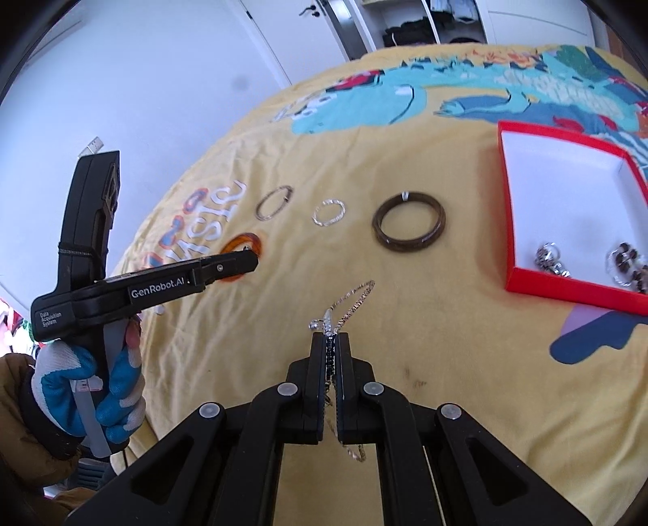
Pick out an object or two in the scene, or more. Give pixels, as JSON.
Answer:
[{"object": "beaded chain", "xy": [352, 302]}]

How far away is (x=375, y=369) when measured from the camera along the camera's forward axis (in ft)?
0.571

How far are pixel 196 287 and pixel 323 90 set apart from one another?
80.6 cm

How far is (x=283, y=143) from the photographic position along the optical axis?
47.1cm

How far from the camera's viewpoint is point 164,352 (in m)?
0.270

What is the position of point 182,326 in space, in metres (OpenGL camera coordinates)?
(-0.192, -0.065, -0.282)

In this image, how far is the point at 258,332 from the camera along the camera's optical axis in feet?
0.768

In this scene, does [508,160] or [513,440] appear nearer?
[513,440]

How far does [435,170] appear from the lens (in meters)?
0.255

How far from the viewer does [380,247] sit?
0.769 feet

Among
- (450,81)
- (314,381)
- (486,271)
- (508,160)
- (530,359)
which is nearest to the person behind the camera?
(314,381)

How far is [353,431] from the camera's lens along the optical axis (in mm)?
65

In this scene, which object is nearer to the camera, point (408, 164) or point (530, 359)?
point (530, 359)

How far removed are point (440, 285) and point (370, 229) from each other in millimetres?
96

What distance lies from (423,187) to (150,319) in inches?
16.57

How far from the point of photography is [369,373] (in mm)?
89

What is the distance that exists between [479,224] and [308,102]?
64.5 cm

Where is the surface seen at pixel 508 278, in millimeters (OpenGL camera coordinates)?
(133, -2, -151)
